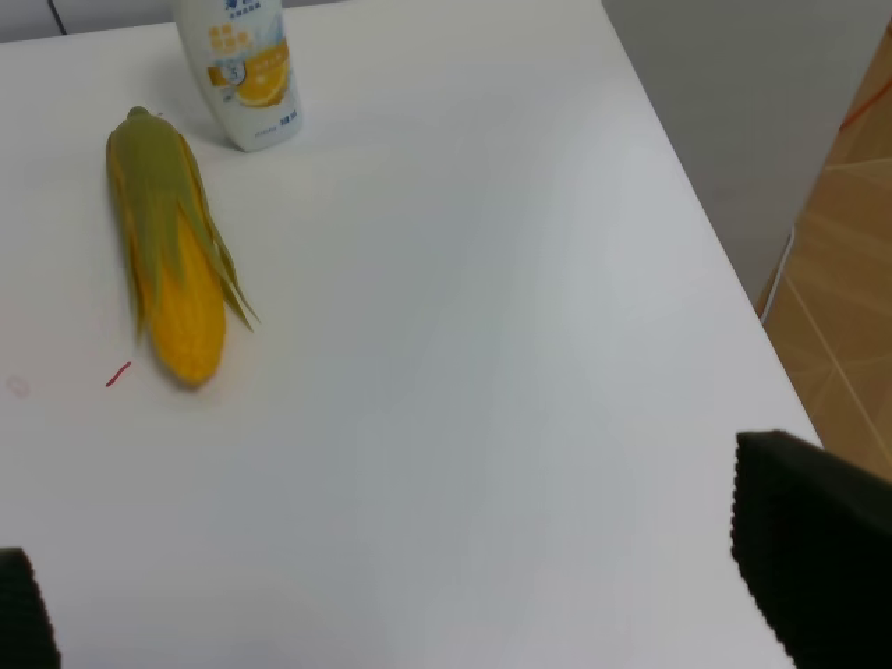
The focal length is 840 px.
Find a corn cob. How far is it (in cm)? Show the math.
Position in the image: (167, 273)
Edges: (127, 261), (214, 229)
Span in the image = √((214 - 127)² + (261 - 229)²) = 93 px
Actual span ≈ 4.7 cm
Distance from the camera = focal length × actual span / span in the image = 840 × 4.7 / 93 = 42.5 cm
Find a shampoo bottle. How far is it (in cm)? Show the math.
Position in the image: (239, 68)
Edges: (195, 79), (288, 62)
Span in the image = √((288 - 195)² + (79 - 62)²) = 95 px
Actual span ≈ 5.2 cm
Distance from the camera = focal length × actual span / span in the image = 840 × 5.2 / 95 = 46.0 cm
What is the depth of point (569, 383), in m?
0.413
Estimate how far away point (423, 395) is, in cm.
41.2
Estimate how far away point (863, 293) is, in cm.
125.9
